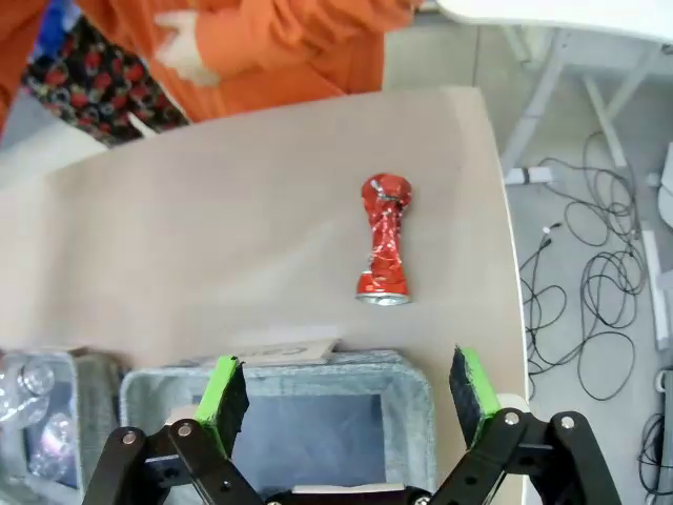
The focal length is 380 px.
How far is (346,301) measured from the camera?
1.276ft

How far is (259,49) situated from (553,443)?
1.280 ft

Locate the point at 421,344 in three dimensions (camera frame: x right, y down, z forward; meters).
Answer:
(0.084, 0.083, 0.367)

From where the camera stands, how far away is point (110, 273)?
0.45 metres

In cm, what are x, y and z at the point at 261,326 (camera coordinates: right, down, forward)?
(-8.1, 7.0, 39.7)

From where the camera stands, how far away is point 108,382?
0.36 m

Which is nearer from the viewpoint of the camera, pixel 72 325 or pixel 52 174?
pixel 72 325

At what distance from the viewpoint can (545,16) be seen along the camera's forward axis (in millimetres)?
445

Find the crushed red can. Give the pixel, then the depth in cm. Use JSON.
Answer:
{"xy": [385, 240], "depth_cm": 35.0}

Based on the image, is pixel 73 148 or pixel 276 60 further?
pixel 73 148

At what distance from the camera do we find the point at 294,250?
1.346 ft

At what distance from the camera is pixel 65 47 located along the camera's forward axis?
0.69m

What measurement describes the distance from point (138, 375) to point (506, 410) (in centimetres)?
32.5

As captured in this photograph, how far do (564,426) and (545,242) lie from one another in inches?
51.22

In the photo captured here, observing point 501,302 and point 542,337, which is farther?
point 542,337

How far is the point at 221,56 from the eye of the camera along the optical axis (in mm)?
352

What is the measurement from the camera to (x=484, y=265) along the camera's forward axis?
0.37 meters

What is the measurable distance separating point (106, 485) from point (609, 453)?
1.50 m
